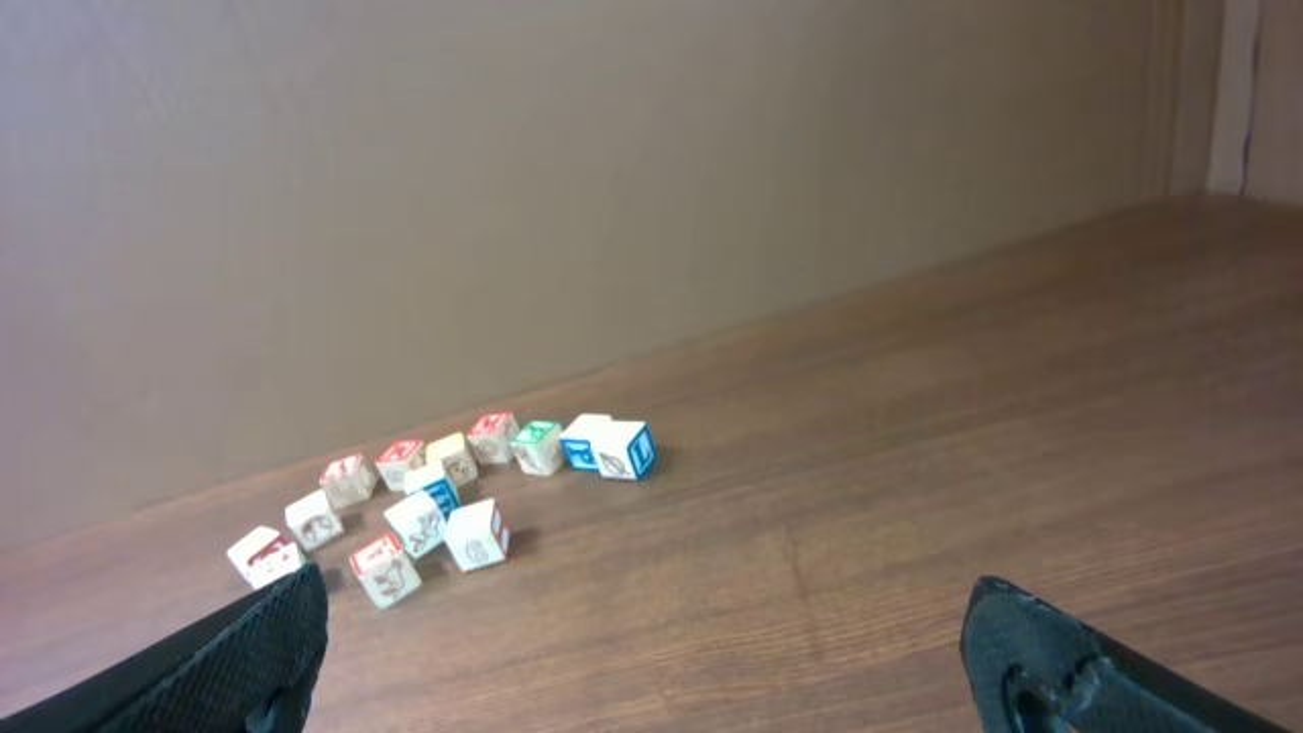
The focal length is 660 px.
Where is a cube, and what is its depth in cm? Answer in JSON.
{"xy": [381, 562], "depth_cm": 40.6}
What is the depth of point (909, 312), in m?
0.556
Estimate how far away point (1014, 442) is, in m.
0.378
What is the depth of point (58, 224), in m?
0.555
